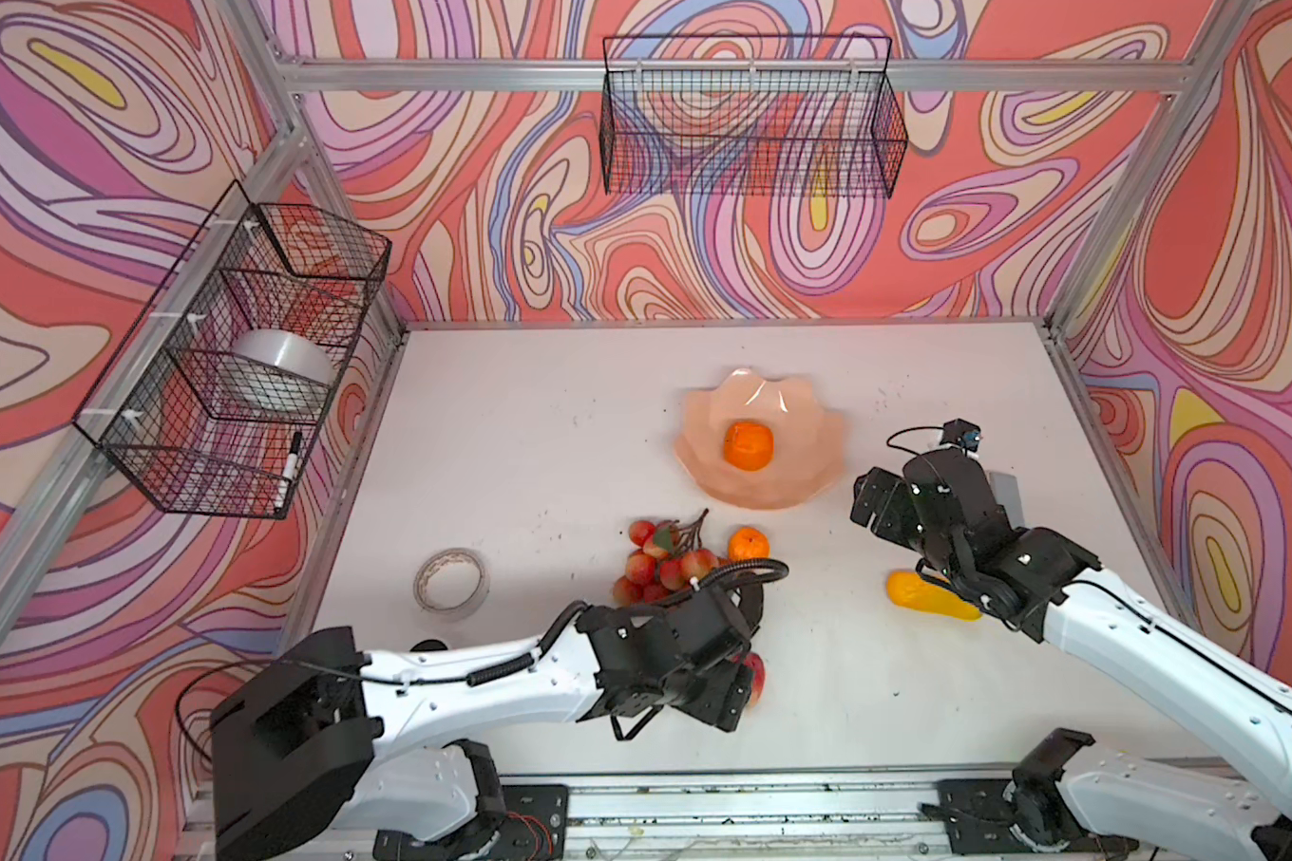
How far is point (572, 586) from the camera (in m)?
0.923
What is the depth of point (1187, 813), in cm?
52.5
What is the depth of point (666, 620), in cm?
63.4
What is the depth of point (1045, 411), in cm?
112.6
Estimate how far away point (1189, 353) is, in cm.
94.6
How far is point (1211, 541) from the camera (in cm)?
90.7
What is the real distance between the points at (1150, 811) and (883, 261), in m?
0.840
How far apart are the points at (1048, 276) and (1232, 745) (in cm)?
92.9
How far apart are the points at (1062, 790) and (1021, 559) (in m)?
0.242
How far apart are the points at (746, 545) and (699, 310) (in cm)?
49.4
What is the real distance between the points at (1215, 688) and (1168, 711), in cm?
4.3
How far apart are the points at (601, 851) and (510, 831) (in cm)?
9.9
